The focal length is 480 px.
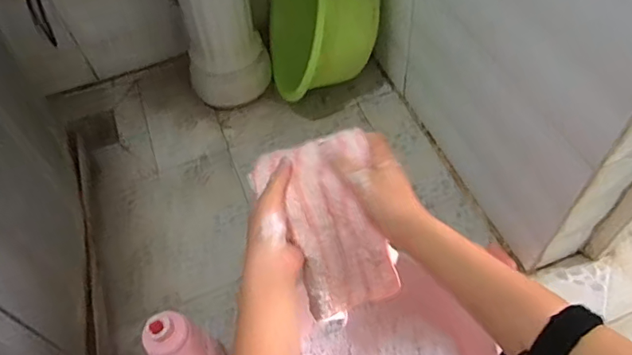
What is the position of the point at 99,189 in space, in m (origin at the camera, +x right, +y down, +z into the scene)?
(-0.444, 0.024, 0.997)

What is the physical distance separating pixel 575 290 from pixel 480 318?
1.767ft

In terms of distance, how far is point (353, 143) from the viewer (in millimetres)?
500

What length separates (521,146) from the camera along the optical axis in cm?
71.8

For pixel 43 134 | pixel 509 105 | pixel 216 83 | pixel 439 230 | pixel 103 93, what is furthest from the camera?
pixel 103 93

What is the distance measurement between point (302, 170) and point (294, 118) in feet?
1.99

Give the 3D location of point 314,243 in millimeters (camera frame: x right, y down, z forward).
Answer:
(-2, 68, 496)

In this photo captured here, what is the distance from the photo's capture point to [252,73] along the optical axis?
107.2cm

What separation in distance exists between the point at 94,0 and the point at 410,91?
73.0 cm

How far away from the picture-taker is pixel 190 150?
41.59 inches

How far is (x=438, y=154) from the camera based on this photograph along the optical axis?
992 mm

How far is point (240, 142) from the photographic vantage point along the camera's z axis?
105.2 centimetres

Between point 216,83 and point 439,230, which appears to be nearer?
point 439,230

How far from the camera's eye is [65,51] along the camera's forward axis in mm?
1096

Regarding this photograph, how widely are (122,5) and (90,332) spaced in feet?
2.44

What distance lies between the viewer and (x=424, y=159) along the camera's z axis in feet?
3.26

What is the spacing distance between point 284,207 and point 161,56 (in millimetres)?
889

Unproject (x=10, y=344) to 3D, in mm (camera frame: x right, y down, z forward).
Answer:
(-335, 183, 532)

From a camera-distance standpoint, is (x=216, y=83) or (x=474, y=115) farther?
(x=216, y=83)

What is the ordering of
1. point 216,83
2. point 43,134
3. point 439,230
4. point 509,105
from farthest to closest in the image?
point 216,83
point 43,134
point 509,105
point 439,230

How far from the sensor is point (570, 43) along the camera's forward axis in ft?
1.76

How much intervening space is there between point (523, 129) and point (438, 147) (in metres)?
0.31

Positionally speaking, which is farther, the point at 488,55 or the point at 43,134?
the point at 43,134
